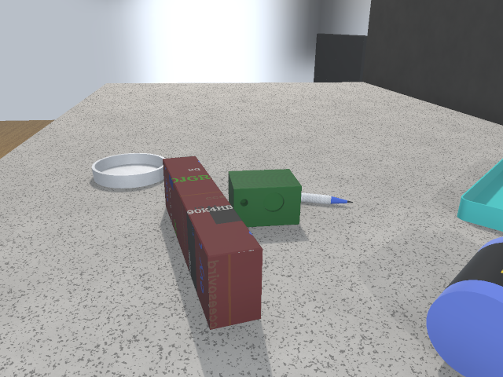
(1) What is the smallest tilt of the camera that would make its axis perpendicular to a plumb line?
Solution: 22°
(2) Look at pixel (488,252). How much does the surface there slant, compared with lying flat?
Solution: 35°
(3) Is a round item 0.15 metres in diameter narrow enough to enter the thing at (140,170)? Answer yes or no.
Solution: no
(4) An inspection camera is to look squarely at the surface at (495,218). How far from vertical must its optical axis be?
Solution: 90°
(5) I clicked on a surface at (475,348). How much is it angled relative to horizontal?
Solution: 90°
